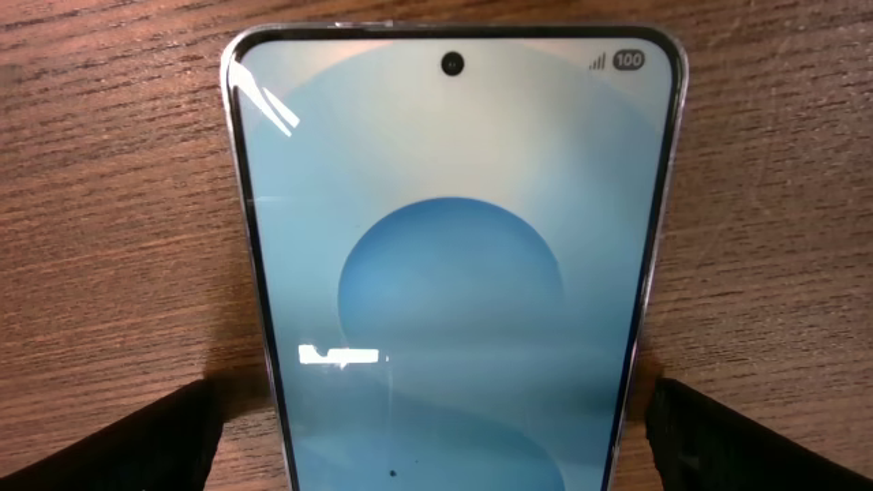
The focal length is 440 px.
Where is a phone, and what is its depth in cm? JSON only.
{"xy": [453, 149], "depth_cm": 7.6}
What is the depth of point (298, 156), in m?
0.08
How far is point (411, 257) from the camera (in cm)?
8.4
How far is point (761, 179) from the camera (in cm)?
8.1
